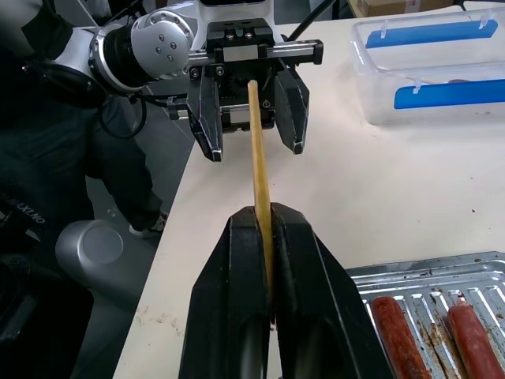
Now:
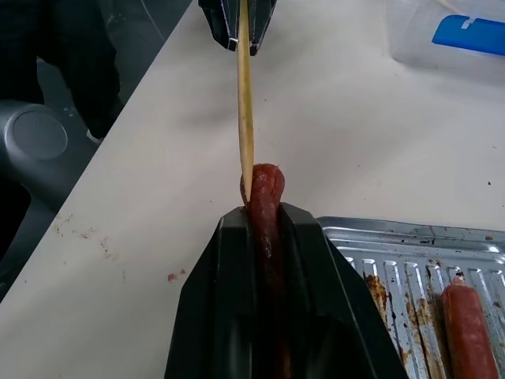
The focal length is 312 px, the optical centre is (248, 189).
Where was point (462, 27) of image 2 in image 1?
[414, 93]
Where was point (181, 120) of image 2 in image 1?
[213, 216]
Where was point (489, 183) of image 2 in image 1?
[473, 211]
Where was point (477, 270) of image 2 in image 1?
[475, 289]
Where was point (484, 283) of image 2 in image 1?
[484, 300]
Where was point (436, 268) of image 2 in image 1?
[439, 294]
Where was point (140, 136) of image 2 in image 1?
[184, 235]
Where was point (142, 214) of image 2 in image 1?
hidden
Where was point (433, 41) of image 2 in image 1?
[395, 107]
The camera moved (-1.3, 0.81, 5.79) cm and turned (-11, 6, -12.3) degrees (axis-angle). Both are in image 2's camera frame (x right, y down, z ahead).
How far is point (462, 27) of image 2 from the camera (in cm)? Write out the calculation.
Same point in image 1: (414, 93)
Lens distortion: small
With the camera's turn undone = (414, 93) rotated by (11, -6, 12.3) degrees = (407, 66)
Disparity in x = 407 − 462 = -55 px
Pixels from centre = 407 − 248 = 159 px
Depth = (focal length × move right − pixels from centre × move ahead) / disparity = (312 × (-1.3) − 159 × 5.79) / (-55) = (-405.6 − 920.61) / (-55) = -1326.21 / (-55) = 24.1 cm
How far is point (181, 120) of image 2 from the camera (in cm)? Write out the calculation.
Same point in image 1: (213, 216)
Lens distortion: small
With the camera's turn undone = (213, 216) rotated by (11, -6, 12.3) degrees = (181, 144)
Disparity in y = 144 − 120 = 24 px
Pixels from centre = 144 − 189 = -45 px
Depth = (focal length × move down − pixels from centre × move ahead) / disparity = (312 × 0.81 − (-45) × 5.79) / 24 = (252.72 − (-260.55)) / 24 = 513.27 / 24 = 21.4 cm
